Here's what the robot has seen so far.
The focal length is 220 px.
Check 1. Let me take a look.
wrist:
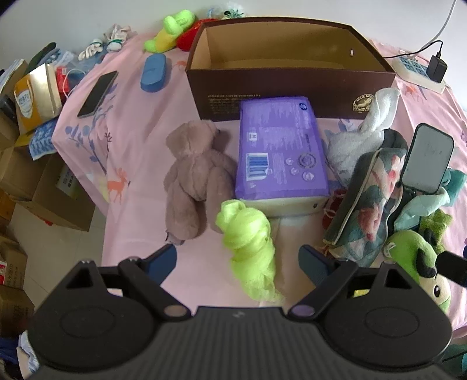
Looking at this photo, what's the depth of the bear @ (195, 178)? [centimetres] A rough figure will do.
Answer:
Somewhere near 25 cm.
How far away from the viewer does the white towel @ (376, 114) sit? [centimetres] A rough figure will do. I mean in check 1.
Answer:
Estimated at 23 cm.
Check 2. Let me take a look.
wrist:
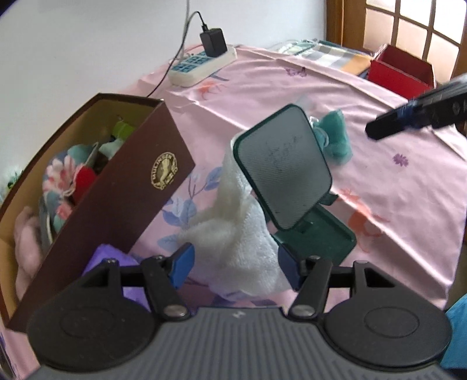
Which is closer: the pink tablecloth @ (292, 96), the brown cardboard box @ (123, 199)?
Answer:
The brown cardboard box is nearer the lens.
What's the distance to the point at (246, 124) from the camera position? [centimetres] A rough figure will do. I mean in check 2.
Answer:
The camera is 32 cm from the point at (246, 124).
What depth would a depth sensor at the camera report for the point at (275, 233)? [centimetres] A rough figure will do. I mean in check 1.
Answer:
The camera is 26 cm from the point at (275, 233).
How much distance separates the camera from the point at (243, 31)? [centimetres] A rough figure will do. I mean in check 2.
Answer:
Somewhere near 67 cm.
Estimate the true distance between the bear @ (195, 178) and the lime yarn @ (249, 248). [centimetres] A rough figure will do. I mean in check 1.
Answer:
Close to 11 cm.
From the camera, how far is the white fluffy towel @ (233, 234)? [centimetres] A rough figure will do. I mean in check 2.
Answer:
17 cm from the camera.
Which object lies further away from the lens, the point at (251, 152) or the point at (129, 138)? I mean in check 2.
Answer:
That would be the point at (129, 138).
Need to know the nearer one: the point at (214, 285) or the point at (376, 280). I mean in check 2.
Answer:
The point at (376, 280) is closer.
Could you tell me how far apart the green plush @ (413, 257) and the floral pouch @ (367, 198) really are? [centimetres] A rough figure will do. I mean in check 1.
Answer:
Roughly 9 cm.
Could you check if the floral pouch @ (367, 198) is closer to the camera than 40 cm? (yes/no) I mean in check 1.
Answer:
Yes
